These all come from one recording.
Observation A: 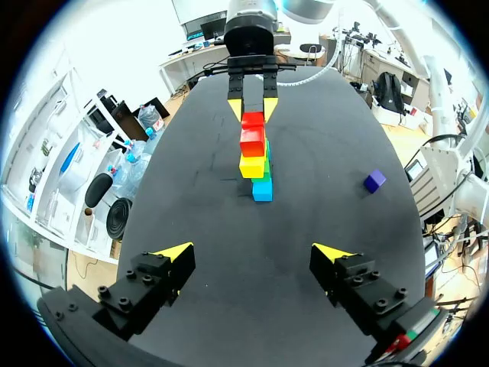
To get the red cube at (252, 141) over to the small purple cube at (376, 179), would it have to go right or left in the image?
right
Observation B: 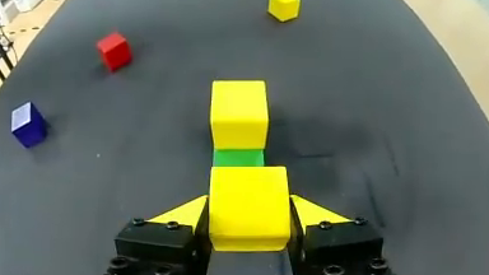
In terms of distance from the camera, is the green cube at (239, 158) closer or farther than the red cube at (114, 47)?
closer
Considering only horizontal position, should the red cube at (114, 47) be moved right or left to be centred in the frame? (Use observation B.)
right
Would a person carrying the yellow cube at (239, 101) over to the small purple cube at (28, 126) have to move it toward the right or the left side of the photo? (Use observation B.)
left
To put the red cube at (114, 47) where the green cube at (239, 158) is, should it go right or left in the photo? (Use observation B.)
right
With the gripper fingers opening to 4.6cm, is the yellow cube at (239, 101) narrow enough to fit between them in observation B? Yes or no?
yes
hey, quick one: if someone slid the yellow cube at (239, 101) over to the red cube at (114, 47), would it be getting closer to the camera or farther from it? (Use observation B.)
farther
